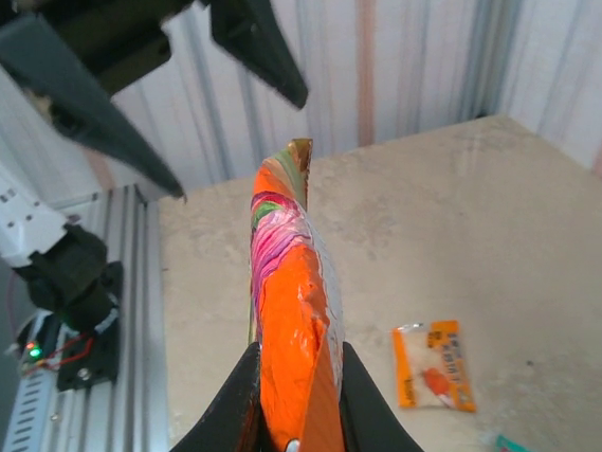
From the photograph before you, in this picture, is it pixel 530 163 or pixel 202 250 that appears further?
pixel 530 163

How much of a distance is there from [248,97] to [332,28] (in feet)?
0.63

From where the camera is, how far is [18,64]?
5.84 inches

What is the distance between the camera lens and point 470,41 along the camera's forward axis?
80.7 centimetres

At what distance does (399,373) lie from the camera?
17.64 inches

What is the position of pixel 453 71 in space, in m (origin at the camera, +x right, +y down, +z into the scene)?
(0.307, -0.311, 0.839)

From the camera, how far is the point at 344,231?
64.1 cm

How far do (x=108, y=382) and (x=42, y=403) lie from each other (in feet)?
0.25

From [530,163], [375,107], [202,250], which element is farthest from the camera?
[375,107]

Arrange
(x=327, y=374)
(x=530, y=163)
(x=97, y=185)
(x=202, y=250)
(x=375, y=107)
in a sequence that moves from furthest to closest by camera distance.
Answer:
(x=375, y=107), (x=97, y=185), (x=530, y=163), (x=202, y=250), (x=327, y=374)

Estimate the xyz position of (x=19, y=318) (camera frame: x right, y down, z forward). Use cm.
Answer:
(-40.1, 13.1, 58.2)

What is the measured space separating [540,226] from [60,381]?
0.67 m

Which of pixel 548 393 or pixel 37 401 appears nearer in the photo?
pixel 548 393

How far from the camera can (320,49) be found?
29.09 inches

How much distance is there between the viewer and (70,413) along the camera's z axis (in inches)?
18.27

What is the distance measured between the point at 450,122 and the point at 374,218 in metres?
0.40

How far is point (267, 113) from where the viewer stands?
78.8 cm

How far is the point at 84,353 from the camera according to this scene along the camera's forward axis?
1.650ft

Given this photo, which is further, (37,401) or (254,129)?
(254,129)

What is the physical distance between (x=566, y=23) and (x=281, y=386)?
2.642 feet

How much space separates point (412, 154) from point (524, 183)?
0.644ft

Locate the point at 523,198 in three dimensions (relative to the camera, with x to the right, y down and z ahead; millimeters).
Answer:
(347, -43, 653)

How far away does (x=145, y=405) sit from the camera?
46.3 centimetres
